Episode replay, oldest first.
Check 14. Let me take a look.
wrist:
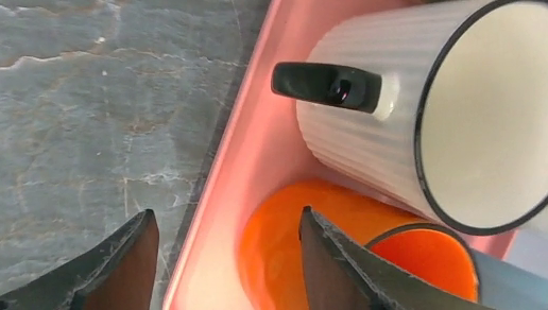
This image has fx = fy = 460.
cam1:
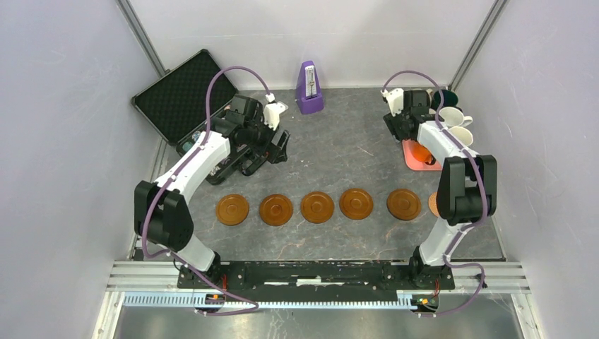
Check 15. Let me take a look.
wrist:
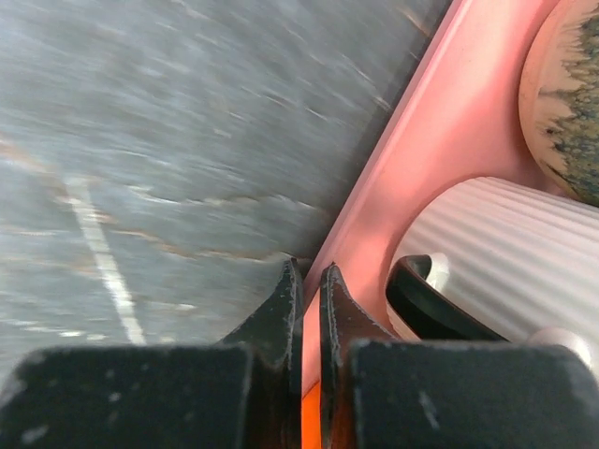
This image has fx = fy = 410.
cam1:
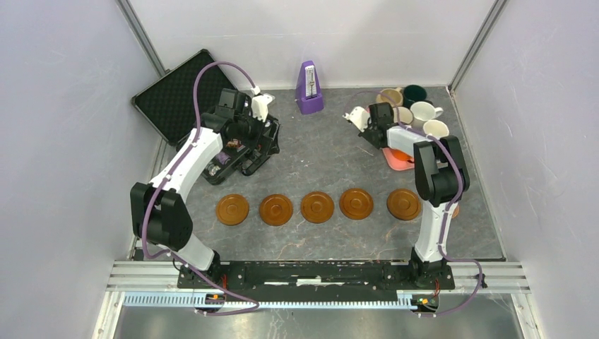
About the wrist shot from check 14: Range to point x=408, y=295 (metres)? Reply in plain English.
The camera is 0.08 meters from point x=408, y=295.

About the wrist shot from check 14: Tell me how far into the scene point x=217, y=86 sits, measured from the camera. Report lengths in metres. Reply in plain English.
Depth: 0.23 meters.

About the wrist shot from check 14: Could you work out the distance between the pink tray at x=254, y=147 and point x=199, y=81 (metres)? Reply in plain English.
Around 0.05 meters, point to point.

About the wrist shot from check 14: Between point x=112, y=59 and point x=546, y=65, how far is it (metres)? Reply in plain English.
I'd say 0.18 meters.

